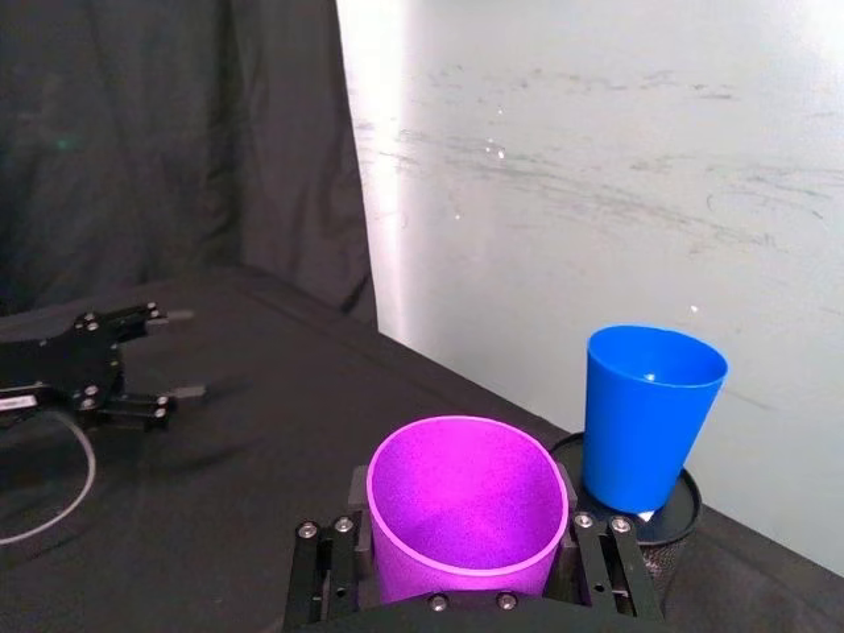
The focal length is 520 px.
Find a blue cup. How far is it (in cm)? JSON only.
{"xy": [634, 408], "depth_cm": 23.2}
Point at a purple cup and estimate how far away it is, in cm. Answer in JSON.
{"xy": [467, 495], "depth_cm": 17.0}
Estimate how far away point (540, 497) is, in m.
0.154
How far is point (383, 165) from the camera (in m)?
0.994
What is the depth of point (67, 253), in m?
0.724
